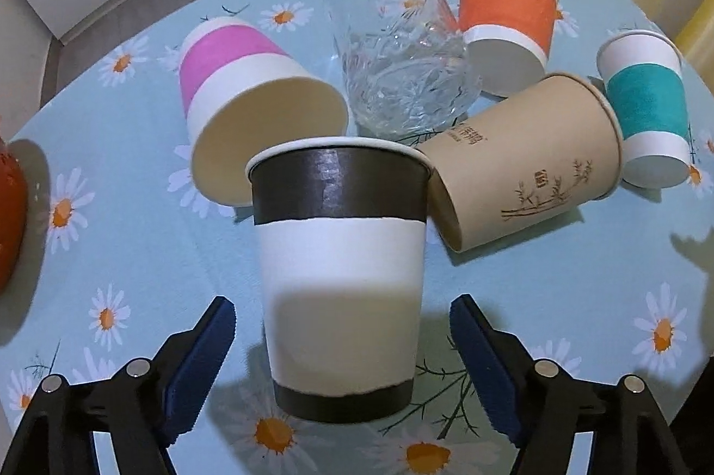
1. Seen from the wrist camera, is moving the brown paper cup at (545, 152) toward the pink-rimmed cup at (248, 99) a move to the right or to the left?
left
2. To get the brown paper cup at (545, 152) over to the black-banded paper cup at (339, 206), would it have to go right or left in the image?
left
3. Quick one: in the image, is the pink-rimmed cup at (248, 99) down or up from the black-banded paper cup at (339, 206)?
up
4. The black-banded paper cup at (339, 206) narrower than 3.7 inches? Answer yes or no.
yes
